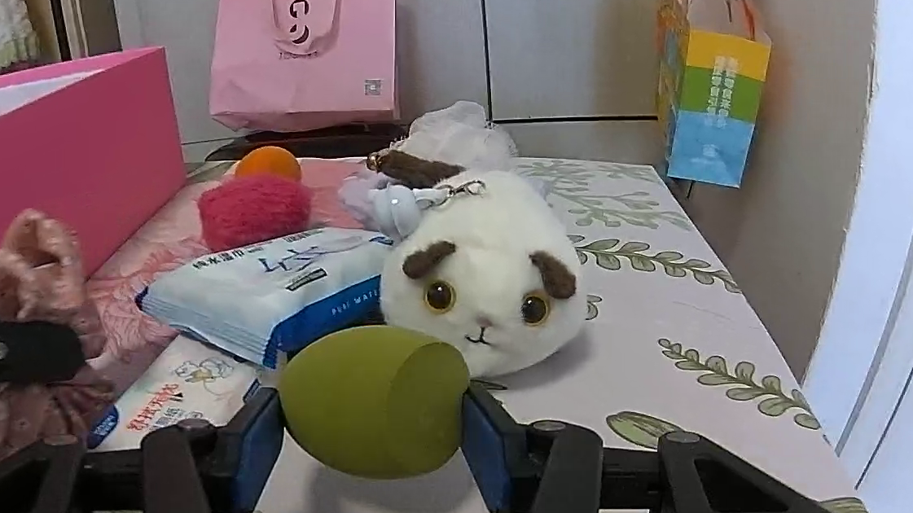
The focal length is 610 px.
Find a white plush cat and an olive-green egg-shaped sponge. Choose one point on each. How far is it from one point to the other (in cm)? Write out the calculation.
White plush cat: pixel (483, 276), depth ≈ 19.4 cm
Olive-green egg-shaped sponge: pixel (370, 397), depth ≈ 11.9 cm
Gap across the image ≈ 4.3 cm
Depth gap = 19.4 - 11.9 = 7.5 cm
Total distance = √(gap across the image² + depth gap²) = √(4.3² + 7.5²) = 8.6 cm
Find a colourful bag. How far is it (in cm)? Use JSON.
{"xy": [713, 48], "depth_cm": 56.6}
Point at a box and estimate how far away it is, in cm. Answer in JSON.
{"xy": [81, 143], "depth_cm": 31.4}
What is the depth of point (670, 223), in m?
0.330
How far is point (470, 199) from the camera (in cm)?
21.0
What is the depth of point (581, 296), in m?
0.198
